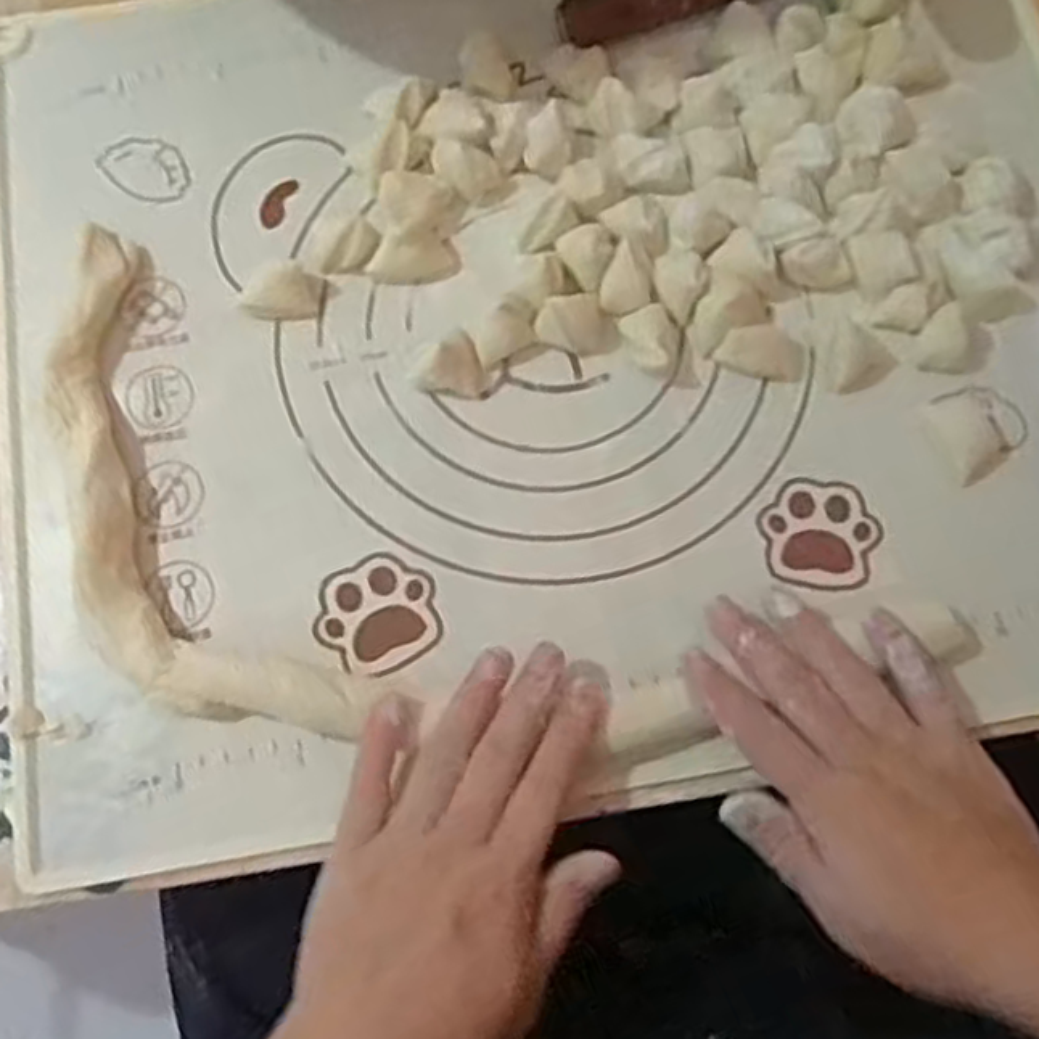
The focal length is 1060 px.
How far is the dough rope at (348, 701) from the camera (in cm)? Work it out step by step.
Edges: (82, 248), (978, 649)
Actual size ≈ 39.1 cm
Size in the image = √((978 - 82)² + (649 - 248)²) = 982 px
Depth = focal length × actual size / size in the image = 1060 × 39.1 / 982 = 42.2 cm
